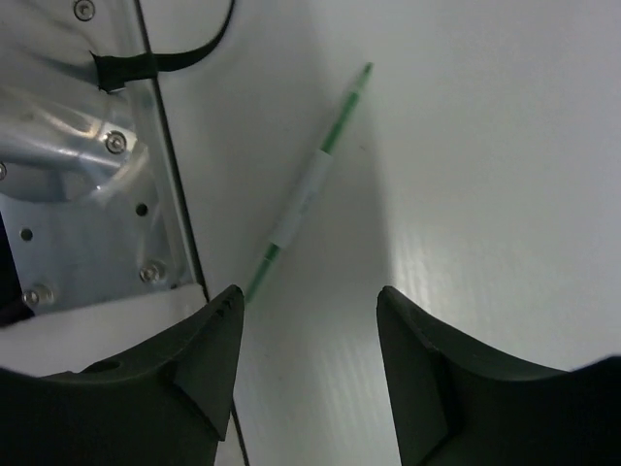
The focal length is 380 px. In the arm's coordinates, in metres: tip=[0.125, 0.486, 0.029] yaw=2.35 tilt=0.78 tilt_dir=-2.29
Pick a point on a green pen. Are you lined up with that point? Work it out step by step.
Green pen: at (301, 199)
Where the gripper would land if lowered vertically: (316, 278)
Offset right in the image ≈ -0.007 m
Offset up in the image ≈ 0.039 m
Image right, in the arm's axes = (cos(yaw), sin(yaw)) = (cos(2.35), sin(2.35)) = (-0.703, 0.711)
Image up, in the arm's axes = (-sin(yaw), cos(yaw)) = (-0.711, -0.703)
Move = offset right * image right + offset up * image up = -0.007 * (-0.703, 0.711) + 0.039 * (-0.711, -0.703) = (-0.023, -0.032) m
Target = tip + move = (0.125, 0.486) + (-0.023, -0.032) = (0.102, 0.454) m
Distance to move = sqrt((-0.023)^2 + (-0.032)^2) = 0.039 m
Lined up (within 0.02 m)? 0.039 >= 0.02, so no
